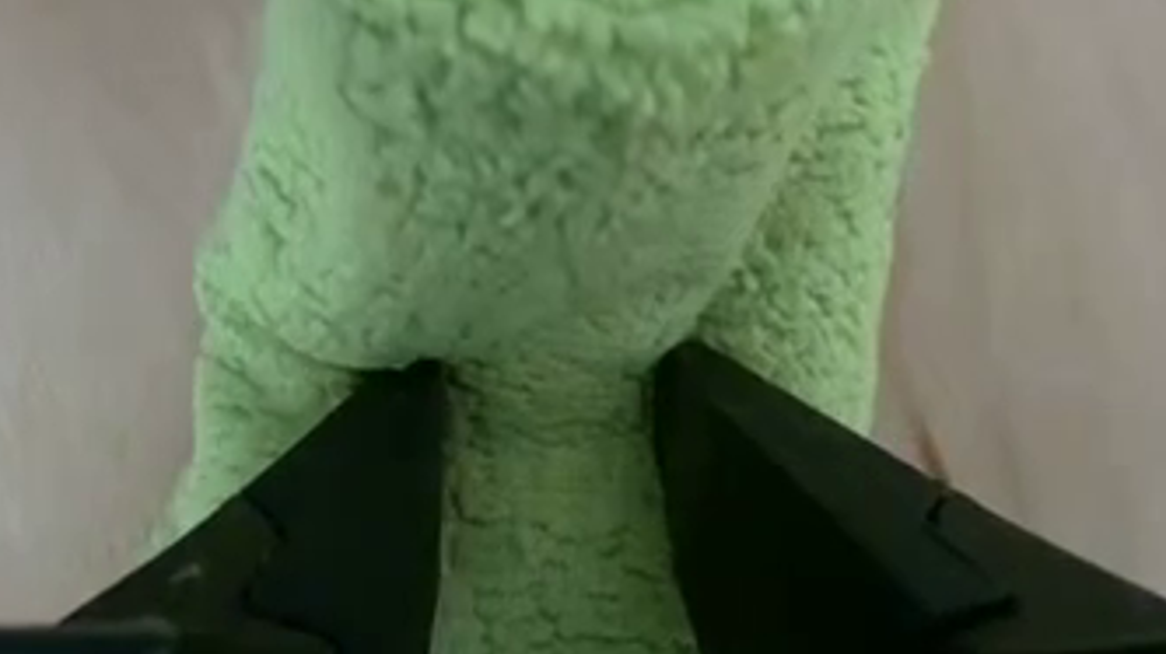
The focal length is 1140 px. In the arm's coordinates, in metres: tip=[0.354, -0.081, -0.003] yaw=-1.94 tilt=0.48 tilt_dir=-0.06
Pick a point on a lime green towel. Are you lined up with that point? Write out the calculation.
Lime green towel: at (593, 96)
Spot straight below the gripper: (531, 409)
Offset right in the picture ≈ 0.007 m
Offset up in the picture ≈ 0.024 m
Picture right, in the arm's axes = (cos(yaw), sin(yaw)) = (cos(-1.94), sin(-1.94)) = (-0.361, -0.933)
Picture up, in the arm's axes = (-sin(yaw), cos(yaw)) = (0.933, -0.361)
Move = offset right × picture right + offset up × picture up = 0.007 × (-0.361, -0.933) + 0.024 × (0.933, -0.361) = (0.020, -0.015) m
Target = tip + move = (0.354, -0.081) + (0.020, -0.015) = (0.374, -0.096) m
Distance to move = √(0.020² + (-0.015)²) = 0.025 m
Lined up (within 0.02 m)? 0.025 ≥ 0.02, so no
